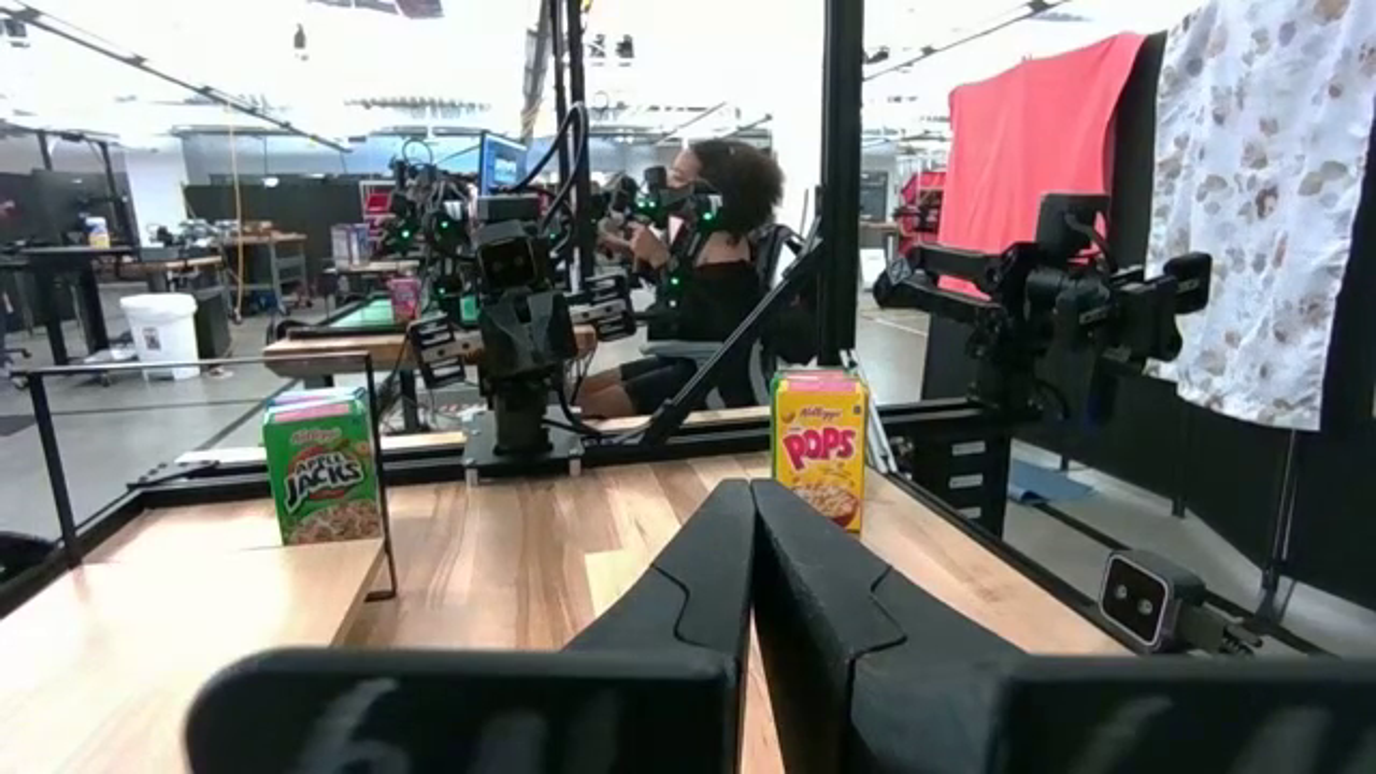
- How wide should I open the fingers to get around the small green cardboard cereal box at (317, 433) (cm)?
- ~6.9 centimeters
- Work out how long the small green cardboard cereal box at (317, 433) is. Report lengths in cm.
- ~10.0 centimeters
- How far away from the viewer does the small green cardboard cereal box at (317, 433) sit (cm)?
- ~48.1 centimeters
